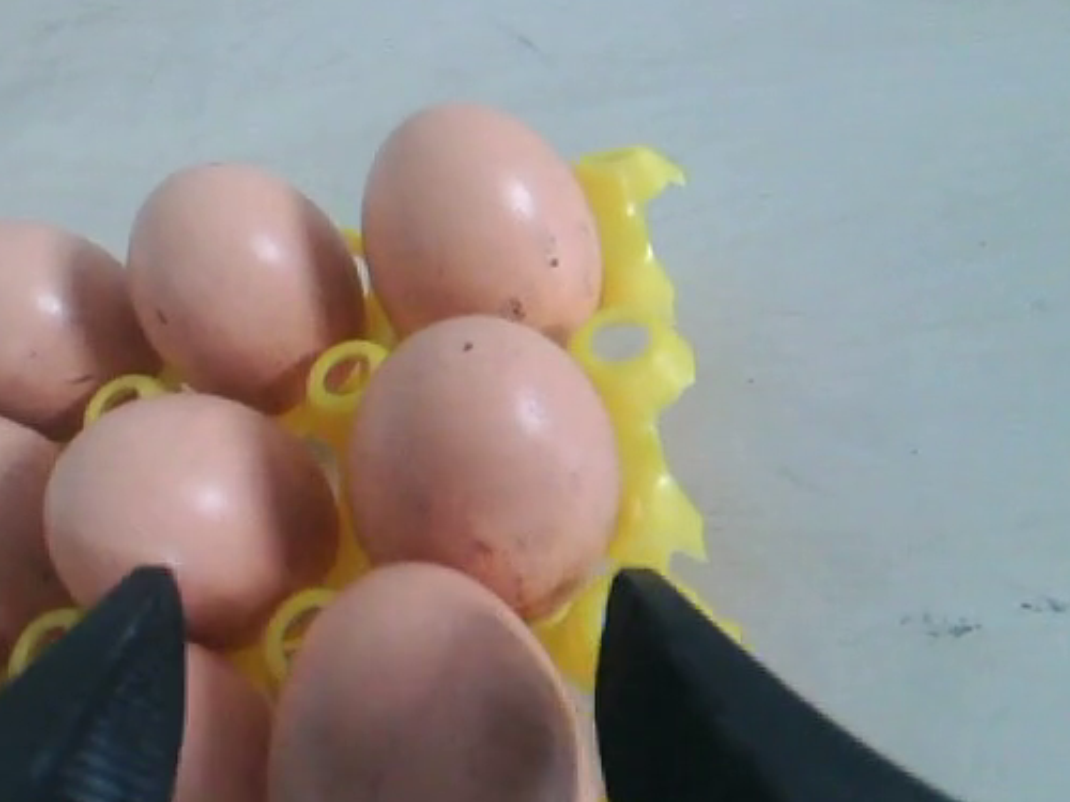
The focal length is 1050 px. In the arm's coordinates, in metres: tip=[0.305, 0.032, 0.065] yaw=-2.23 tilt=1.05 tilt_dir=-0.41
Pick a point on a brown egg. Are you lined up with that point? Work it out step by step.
Brown egg: pixel (424, 770)
Where the gripper would land if it went straight down: (413, 654)
Gap right in the image ≈ 0.001 m
Gap up in the image ≈ -0.013 m
Image right, in the arm's axes = (cos(yaw), sin(yaw)) = (cos(-2.23), sin(-2.23)) = (-0.612, -0.790)
Image up, in the arm's axes = (-sin(yaw), cos(yaw)) = (0.790, -0.612)
Move = gap right × image right + gap up × image up = 0.001 × (-0.612, -0.790) + (-0.013) × (0.790, -0.612) = (-0.011, 0.007) m
Goal = tip + move = (0.305, 0.032) + (-0.011, 0.007) = (0.294, 0.039) m
Distance to move = √((-0.011)² + 0.007²) = 0.013 m
Lined up (within 0.02 m)? 0.013 < 0.02, so yes
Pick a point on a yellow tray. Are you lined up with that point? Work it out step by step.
Yellow tray: pixel (640, 351)
Where the gripper would land if it went straight down: (413, 654)
Gap right in the image ≈ 0.028 m
Gap up in the image ≈ 0.060 m
Image right, in the arm's axes = (cos(yaw), sin(yaw)) = (cos(-2.23), sin(-2.23)) = (-0.612, -0.790)
Image up, in the arm's axes = (-sin(yaw), cos(yaw)) = (0.790, -0.612)
Move = gap right × image right + gap up × image up = 0.028 × (-0.612, -0.790) + 0.060 × (0.790, -0.612) = (0.030, -0.059) m
Goal = tip + move = (0.305, 0.032) + (0.030, -0.059) = (0.335, -0.027) m
Distance to move = √(0.030² + (-0.059)²) = 0.066 m
Lined up (within 0.02 m)? 0.066 ≥ 0.02, so no
